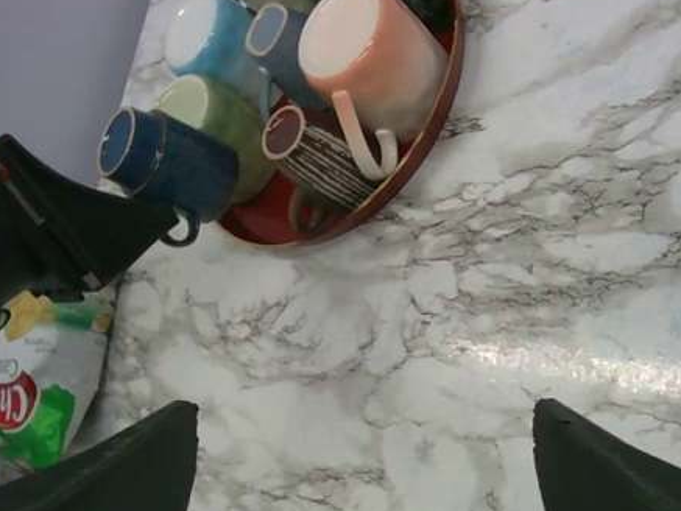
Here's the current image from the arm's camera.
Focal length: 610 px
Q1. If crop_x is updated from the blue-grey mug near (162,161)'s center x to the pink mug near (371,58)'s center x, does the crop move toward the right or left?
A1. right

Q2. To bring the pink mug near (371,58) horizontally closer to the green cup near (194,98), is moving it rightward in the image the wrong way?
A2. yes

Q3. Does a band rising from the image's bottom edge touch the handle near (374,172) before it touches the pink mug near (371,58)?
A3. yes

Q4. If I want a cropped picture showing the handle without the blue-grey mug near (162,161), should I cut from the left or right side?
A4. left

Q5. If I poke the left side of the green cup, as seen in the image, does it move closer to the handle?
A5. yes

